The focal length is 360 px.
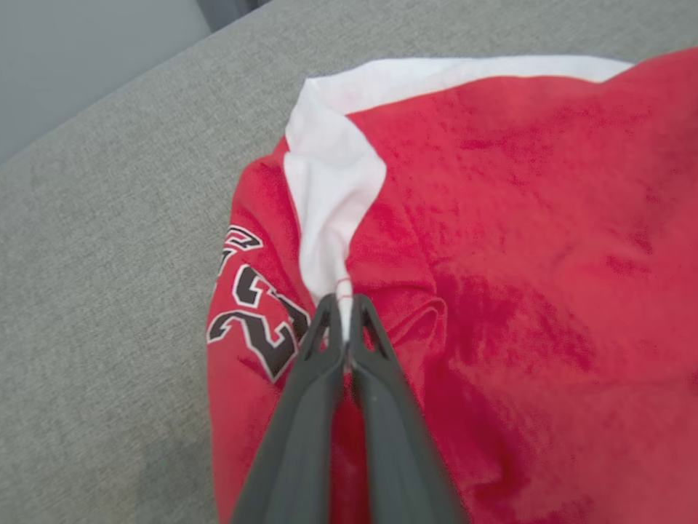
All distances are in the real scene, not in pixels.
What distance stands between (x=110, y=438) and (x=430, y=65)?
19.7cm

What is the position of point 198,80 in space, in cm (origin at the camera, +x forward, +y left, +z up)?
(18.0, 7.4, 9.0)

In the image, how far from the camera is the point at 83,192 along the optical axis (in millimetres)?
165

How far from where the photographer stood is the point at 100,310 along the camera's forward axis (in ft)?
0.481

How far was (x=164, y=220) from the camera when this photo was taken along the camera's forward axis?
0.156 meters

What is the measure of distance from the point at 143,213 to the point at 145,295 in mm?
38

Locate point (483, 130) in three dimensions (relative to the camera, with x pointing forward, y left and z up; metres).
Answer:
(0.131, -0.049, 0.048)

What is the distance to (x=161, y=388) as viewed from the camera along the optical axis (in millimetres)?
136

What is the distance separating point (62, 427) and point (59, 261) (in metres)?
0.070

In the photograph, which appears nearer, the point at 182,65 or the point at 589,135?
the point at 589,135

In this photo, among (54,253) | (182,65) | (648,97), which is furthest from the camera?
(182,65)

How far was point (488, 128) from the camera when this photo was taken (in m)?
0.131

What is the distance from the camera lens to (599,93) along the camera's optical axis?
0.414ft

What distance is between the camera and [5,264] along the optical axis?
158 mm

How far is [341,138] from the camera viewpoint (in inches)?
5.36

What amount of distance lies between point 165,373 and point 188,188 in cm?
7.9

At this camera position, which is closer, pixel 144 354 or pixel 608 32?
pixel 144 354

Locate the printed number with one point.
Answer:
[250,319]
